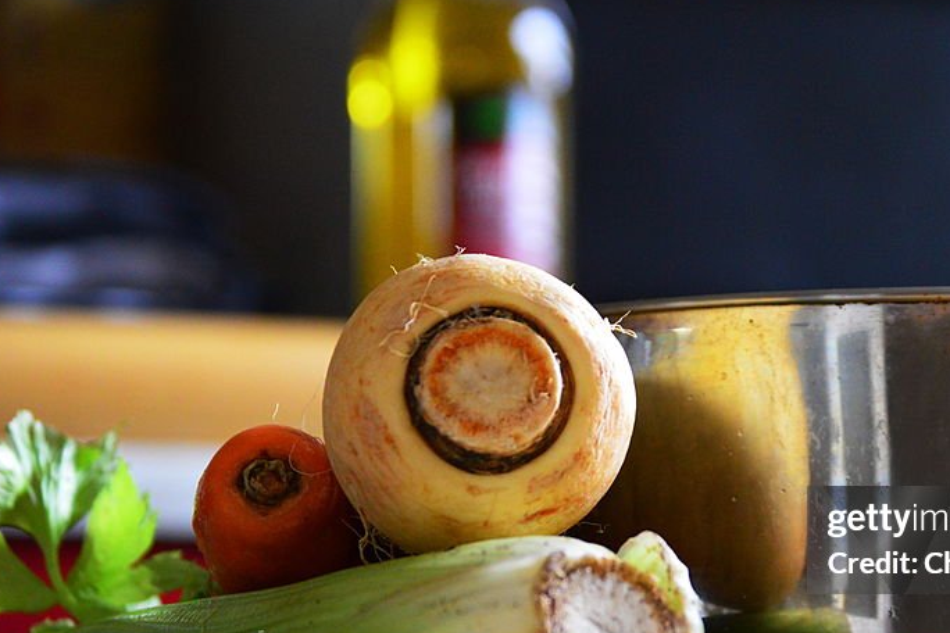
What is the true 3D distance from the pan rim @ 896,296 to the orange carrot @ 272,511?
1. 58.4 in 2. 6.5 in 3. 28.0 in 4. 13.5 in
2.
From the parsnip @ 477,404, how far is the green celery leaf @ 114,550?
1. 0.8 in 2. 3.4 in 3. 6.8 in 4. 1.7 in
3.
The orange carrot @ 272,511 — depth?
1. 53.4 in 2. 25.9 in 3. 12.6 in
2.
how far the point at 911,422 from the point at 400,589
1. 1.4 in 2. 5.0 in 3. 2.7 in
2.
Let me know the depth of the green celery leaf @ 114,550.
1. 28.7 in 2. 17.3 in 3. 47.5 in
1.
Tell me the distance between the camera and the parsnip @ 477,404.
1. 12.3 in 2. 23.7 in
2.
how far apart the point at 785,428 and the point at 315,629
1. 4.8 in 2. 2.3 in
1.
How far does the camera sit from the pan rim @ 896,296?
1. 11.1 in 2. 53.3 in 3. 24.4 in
3.
